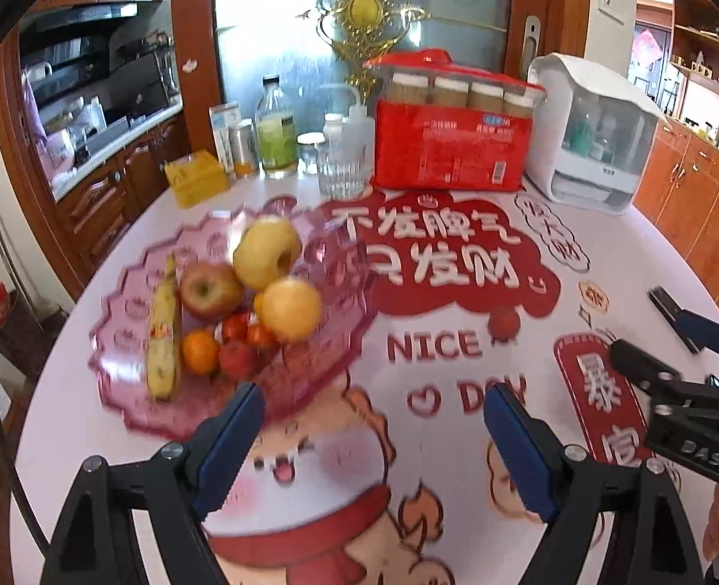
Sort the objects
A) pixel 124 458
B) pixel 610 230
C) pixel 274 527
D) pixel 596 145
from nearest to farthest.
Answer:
pixel 274 527
pixel 124 458
pixel 596 145
pixel 610 230

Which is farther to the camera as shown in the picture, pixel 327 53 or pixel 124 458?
pixel 327 53

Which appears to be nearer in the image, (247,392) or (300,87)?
(247,392)

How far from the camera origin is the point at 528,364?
26.9 centimetres

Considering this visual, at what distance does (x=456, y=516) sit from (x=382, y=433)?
8.9 centimetres

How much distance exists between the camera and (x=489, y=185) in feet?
1.657

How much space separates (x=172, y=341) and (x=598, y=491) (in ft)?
0.945

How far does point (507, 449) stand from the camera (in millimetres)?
87

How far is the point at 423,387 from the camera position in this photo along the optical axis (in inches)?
10.17

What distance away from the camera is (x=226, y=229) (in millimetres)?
340

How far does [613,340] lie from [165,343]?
0.471 metres

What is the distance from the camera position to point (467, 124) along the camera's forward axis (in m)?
0.422

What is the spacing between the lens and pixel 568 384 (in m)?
0.249

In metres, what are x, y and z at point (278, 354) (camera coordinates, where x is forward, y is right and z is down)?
(0.280, -0.075, 0.057)

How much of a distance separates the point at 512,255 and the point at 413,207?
16.8cm

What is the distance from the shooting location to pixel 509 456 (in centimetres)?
8.6

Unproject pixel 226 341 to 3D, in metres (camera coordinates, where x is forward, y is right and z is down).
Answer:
(0.266, -0.121, 0.044)

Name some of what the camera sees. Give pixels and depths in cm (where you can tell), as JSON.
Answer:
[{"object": "pink glass fruit bowl", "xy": [127, 366]}, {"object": "banana", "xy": [163, 329], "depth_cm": 23.9}, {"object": "red apple", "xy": [208, 288], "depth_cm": 27.3}]
